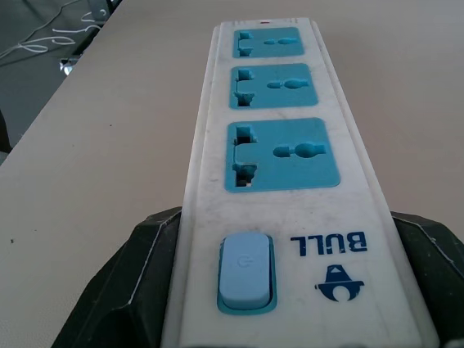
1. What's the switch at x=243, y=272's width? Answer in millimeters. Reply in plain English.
I'd estimate 12 mm.
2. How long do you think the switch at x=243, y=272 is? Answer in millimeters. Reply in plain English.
Somewhere around 18 mm.
